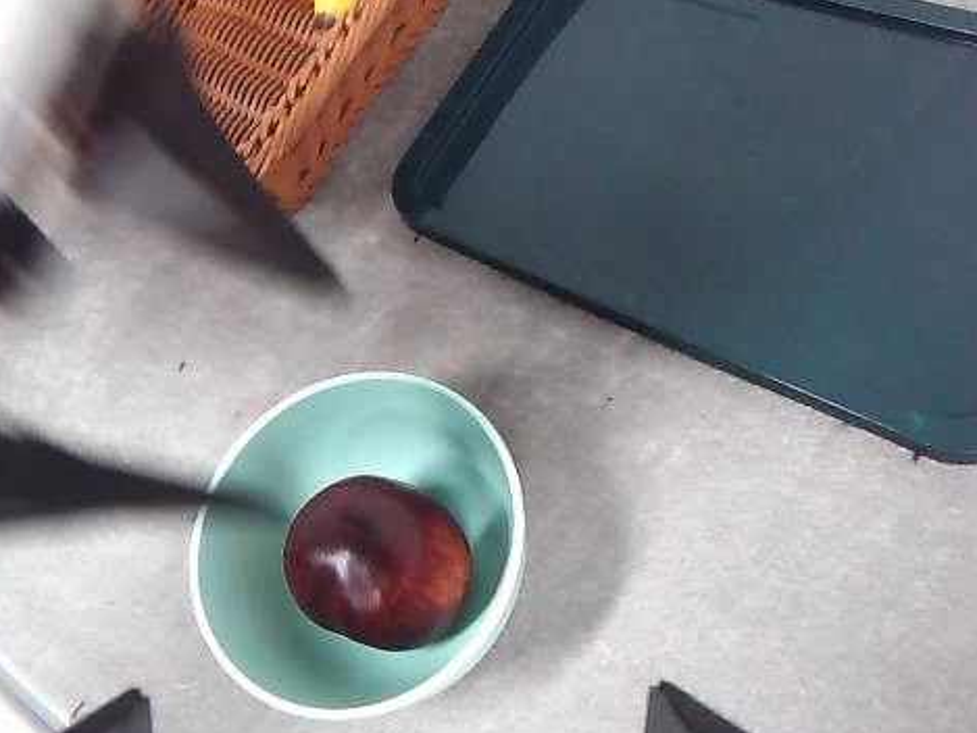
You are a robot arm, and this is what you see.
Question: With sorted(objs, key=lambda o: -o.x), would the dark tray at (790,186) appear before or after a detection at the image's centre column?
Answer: before

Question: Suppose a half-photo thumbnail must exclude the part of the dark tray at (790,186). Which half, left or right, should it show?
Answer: left

